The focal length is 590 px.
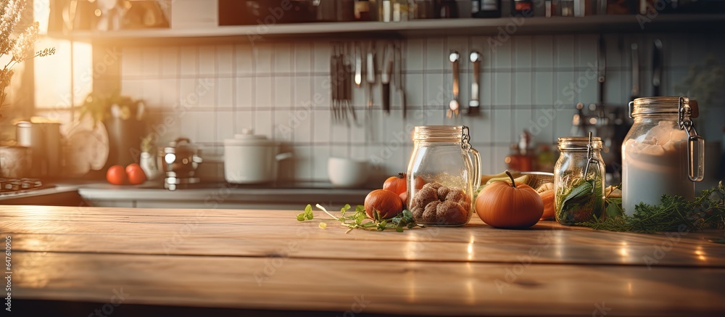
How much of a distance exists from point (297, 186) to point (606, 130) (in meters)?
1.38

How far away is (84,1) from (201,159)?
0.94 metres

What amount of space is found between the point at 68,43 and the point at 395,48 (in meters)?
1.62

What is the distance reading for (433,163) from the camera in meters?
1.02

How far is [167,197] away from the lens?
234 centimetres

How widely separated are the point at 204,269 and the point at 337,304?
196mm

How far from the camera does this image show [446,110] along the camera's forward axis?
2.79 meters

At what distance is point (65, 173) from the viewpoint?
110 inches

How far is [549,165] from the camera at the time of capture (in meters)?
2.62

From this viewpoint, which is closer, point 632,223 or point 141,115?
point 632,223

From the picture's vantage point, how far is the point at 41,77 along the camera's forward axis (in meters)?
2.85

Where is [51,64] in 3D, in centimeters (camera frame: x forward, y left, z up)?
(286, 151, 46)

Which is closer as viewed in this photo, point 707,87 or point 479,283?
point 479,283

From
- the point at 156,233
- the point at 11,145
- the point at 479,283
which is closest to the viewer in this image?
the point at 479,283

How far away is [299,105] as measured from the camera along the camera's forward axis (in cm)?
289

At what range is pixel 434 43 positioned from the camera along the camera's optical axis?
2.80 meters

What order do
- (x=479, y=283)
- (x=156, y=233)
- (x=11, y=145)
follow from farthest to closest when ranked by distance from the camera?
(x=11, y=145), (x=156, y=233), (x=479, y=283)

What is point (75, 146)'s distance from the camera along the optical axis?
2.79 metres

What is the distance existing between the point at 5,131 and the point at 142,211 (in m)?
1.84

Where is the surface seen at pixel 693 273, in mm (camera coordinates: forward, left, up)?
(648, -364, -126)

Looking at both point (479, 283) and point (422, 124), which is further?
point (422, 124)

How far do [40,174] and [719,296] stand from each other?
2.85 meters

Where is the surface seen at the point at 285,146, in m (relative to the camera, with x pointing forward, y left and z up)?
(2.90, 0.38, 0.06)
